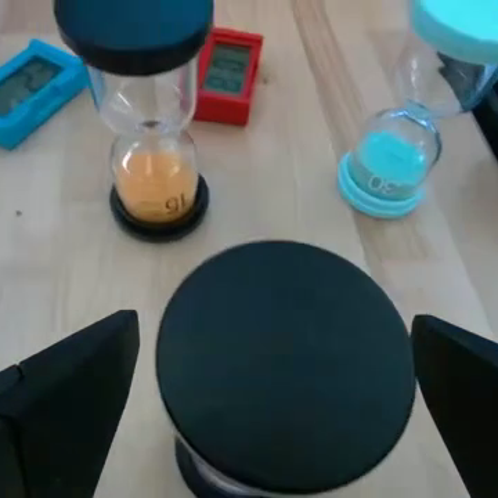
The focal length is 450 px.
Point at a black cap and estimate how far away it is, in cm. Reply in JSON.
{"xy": [133, 36], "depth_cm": 12.2}
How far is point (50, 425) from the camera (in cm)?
6.8
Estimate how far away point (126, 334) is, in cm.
9.8
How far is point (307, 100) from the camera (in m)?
0.262
